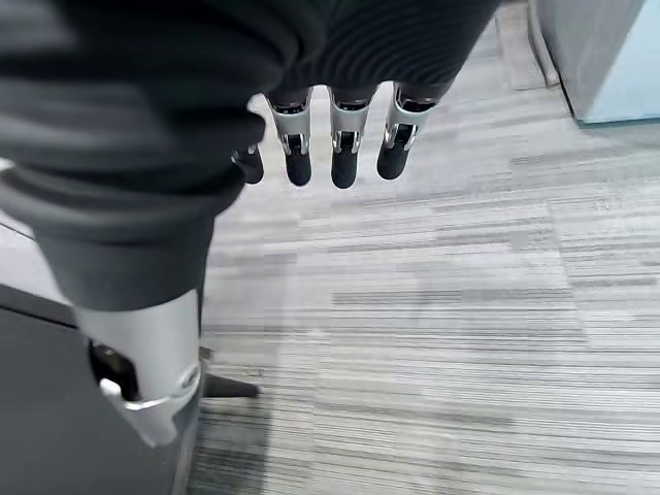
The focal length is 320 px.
Question: Report the depth value at pixel (515, 315).
Answer: approximately 63.2cm

Question: Is pixel (591, 208) or is pixel (302, 57) the farther one from the camera?
Answer: pixel (591, 208)

Question: Estimate the distance between the camera and pixel (413, 386).
Answer: approximately 63.3cm

Question: Which is further off, pixel (560, 415) or pixel (333, 70)?
Answer: pixel (560, 415)

Question: How far apart are pixel (515, 315) and pixel (599, 209) in real space, point to point?
Answer: approximately 28.3cm

